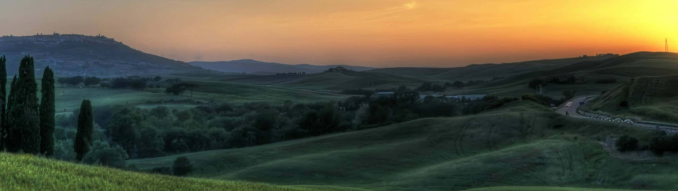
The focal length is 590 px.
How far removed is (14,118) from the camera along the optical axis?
201 feet

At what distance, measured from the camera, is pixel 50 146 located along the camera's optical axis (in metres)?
64.0

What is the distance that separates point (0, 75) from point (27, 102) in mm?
5307

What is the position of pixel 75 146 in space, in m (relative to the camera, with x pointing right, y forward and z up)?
(-34.65, 77.19, -6.70)

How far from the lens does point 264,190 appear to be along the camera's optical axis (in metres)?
20.5

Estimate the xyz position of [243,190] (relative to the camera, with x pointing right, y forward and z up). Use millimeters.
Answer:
(-3155, 19450, -3143)

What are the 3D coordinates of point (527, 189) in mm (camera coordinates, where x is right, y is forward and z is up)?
(16403, 51064, -8154)

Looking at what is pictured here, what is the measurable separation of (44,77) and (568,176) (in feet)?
215

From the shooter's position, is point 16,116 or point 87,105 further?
point 87,105

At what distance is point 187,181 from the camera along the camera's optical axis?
66.4ft

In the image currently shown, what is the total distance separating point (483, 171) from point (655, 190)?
2195 cm

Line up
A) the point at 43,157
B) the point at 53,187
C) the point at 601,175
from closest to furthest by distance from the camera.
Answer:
the point at 53,187 < the point at 43,157 < the point at 601,175

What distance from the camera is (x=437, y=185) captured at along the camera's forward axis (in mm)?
73091

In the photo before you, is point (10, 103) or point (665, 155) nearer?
point (10, 103)

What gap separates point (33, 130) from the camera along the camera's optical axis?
202ft

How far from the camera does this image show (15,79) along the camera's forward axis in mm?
62223

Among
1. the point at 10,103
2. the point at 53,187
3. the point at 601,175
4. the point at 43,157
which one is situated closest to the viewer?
the point at 53,187

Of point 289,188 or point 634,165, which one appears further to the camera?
point 634,165

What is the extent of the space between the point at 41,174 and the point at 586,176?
72809 mm

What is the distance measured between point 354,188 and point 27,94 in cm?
3575

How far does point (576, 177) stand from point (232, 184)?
6449cm

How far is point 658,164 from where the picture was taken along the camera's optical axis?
74.9 metres

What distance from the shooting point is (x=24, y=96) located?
2415 inches
